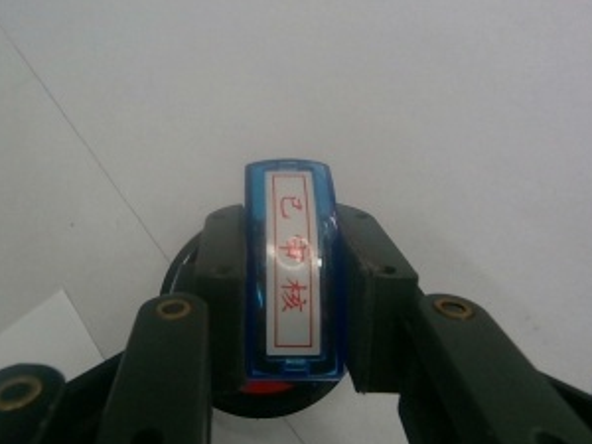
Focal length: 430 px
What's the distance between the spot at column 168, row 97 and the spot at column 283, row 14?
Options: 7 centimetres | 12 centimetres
7 centimetres
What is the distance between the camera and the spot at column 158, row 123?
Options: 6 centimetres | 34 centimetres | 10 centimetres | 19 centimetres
19 centimetres
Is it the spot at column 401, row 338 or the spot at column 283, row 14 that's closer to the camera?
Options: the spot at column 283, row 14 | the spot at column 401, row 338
the spot at column 401, row 338
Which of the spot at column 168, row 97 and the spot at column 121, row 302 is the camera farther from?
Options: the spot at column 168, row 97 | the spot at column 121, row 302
the spot at column 168, row 97
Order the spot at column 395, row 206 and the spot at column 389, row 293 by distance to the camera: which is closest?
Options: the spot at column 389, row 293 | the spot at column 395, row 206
the spot at column 389, row 293
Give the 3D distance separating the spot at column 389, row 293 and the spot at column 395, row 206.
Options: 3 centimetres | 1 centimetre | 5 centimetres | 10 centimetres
10 centimetres
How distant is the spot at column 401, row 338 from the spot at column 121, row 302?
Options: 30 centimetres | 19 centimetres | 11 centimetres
11 centimetres
